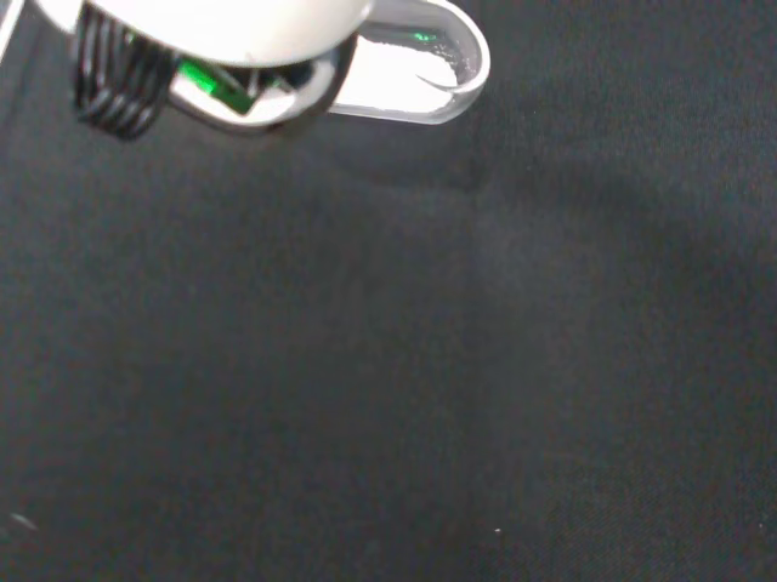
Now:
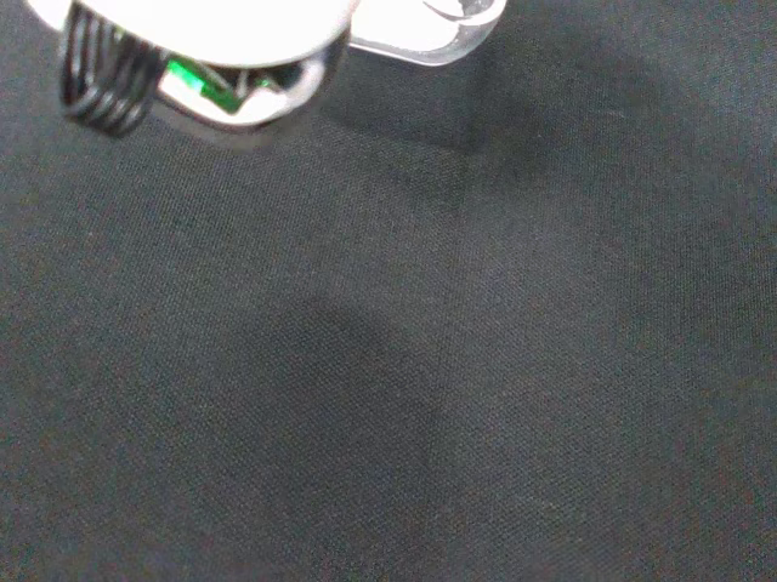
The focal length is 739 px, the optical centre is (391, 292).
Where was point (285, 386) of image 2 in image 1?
[351, 389]
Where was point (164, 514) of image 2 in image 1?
[272, 494]
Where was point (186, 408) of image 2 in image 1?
[277, 413]
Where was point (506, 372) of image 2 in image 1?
[523, 361]
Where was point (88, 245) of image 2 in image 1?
[186, 297]
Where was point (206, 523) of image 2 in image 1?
[304, 498]
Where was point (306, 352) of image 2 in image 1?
[363, 361]
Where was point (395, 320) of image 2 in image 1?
[430, 329]
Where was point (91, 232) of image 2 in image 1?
[187, 286]
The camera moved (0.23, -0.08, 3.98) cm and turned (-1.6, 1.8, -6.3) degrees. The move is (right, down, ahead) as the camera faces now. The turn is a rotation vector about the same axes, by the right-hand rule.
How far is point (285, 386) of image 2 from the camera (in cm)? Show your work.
Same point in image 1: (351, 389)
Lens distortion: small
Corrected for the turn = (351, 389) rotated by (1.6, -1.8, 6.3) degrees = (319, 362)
Disparity in x = 319 - 285 = 34 px
Pixels from centre = 319 - 391 = -72 px
Depth = (focal length * move right - pixels from centre * move ahead) / disparity = (739 * 0.23 - (-72) * 3.98) / 34 = (169.97 - (-286.56)) / 34 = 456.53 / 34 = 13.4 cm
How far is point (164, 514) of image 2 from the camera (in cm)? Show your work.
Same point in image 1: (272, 494)
Lens distortion: small
Corrected for the turn = (272, 494) rotated by (1.6, -1.8, 6.3) degrees = (229, 458)
Disparity in x = 229 - 164 = 65 px
Pixels from centre = 229 - 391 = -162 px
Depth = (focal length * move right - pixels from centre * move ahead) / disparity = (739 * 0.23 - (-162) * 3.98) / 65 = (169.97 - (-644.76)) / 65 = 814.73 / 65 = 12.5 cm
